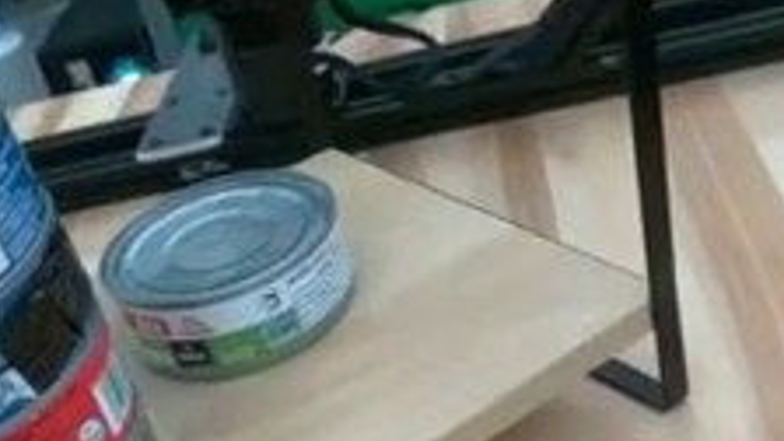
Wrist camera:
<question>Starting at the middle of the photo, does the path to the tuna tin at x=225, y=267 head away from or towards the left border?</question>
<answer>towards</answer>
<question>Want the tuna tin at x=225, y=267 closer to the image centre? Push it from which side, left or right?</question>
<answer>left</answer>
